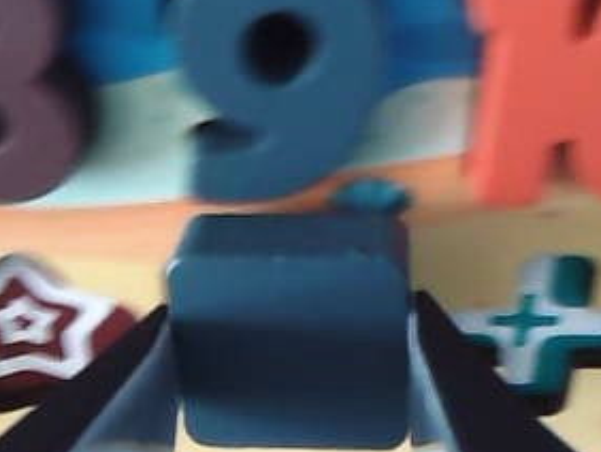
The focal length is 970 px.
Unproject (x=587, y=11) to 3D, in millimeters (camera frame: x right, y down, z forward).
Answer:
(37, -27, 121)

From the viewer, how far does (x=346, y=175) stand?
139mm

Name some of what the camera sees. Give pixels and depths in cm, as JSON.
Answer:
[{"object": "cube", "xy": [290, 327], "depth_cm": 13.0}]

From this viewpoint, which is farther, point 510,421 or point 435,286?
point 435,286

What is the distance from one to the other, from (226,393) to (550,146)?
5.5 centimetres

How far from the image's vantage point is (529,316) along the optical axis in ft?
0.528

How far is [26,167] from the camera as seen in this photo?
5.14 inches

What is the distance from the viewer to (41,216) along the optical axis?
0.144 meters

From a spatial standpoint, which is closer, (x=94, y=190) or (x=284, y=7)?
(x=284, y=7)

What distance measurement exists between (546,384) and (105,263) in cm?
7.8

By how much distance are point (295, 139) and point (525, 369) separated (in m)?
0.067

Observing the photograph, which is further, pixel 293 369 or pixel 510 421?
pixel 293 369

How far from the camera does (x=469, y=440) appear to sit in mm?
87

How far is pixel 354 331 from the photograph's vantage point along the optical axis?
0.129m

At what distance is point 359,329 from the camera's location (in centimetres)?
12.9

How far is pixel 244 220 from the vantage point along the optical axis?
0.133 meters

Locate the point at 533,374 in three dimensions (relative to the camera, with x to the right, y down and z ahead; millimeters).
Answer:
(40, 26, 168)
